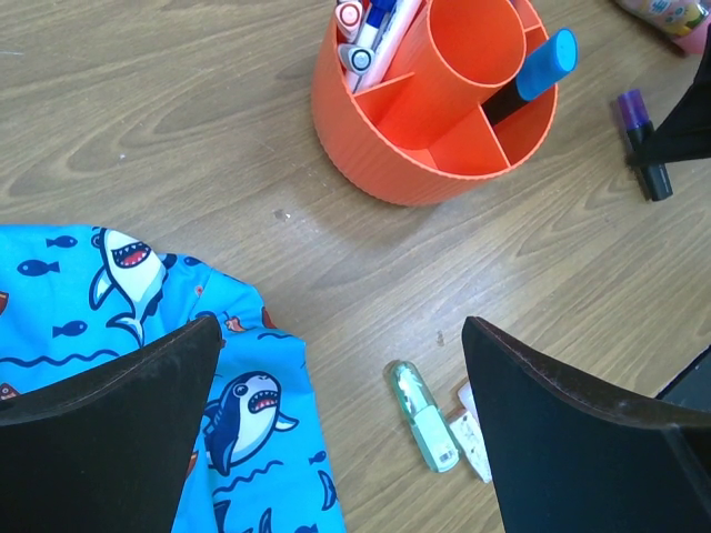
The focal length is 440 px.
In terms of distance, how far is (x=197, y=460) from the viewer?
0.233m

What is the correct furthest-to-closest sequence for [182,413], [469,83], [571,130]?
[571,130] → [469,83] → [182,413]

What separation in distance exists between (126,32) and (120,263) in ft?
0.543

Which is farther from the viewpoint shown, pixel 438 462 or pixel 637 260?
pixel 637 260

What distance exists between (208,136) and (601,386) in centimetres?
28.8

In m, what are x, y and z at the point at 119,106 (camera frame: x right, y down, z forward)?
(-0.158, -0.110, 0.285)

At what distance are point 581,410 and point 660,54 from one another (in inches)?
20.93

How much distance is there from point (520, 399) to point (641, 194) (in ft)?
1.364

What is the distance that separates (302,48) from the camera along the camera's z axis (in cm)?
32.9

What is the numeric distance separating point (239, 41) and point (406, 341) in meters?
0.253

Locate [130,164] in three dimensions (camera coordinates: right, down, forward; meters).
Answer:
(-0.150, -0.070, 0.284)

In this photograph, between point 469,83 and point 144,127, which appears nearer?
point 469,83

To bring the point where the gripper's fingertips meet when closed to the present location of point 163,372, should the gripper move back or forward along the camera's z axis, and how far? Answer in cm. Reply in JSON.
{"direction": "back", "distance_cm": 4.1}

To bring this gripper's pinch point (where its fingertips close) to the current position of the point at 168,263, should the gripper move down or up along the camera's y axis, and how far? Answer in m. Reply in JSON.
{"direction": "up", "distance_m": 0.024}

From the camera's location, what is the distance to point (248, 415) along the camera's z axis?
279 mm

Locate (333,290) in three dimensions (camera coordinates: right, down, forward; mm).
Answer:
(-18, 13, 317)

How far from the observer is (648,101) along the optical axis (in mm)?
437

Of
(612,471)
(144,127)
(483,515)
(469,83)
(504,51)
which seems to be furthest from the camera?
(483,515)

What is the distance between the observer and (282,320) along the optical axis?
30.3 cm

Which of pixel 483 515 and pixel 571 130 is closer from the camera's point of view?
pixel 483 515

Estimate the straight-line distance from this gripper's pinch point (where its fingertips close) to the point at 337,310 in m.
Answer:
0.168

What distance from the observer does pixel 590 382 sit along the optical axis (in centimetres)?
8.8

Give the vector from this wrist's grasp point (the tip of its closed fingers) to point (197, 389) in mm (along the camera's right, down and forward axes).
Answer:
(-42, 16, -20)

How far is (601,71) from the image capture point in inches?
16.62

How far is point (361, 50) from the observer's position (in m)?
0.195

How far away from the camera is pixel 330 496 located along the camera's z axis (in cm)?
29.1

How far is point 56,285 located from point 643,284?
0.471m
